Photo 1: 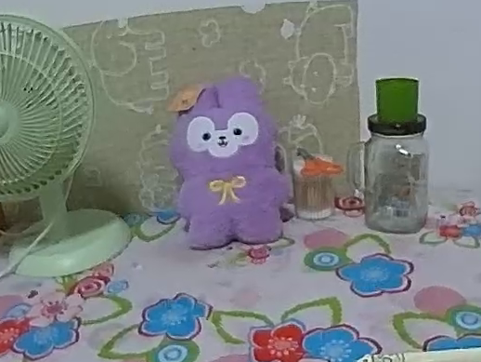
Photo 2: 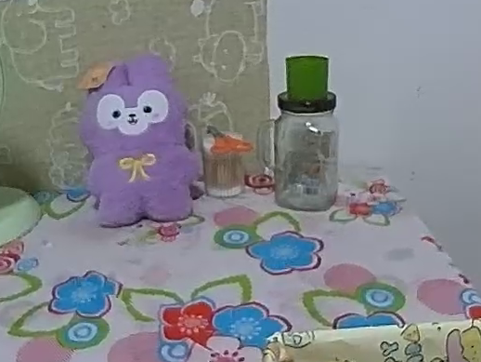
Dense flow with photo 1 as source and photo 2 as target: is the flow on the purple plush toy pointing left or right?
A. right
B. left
B
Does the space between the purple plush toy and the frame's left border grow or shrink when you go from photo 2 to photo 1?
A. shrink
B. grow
B
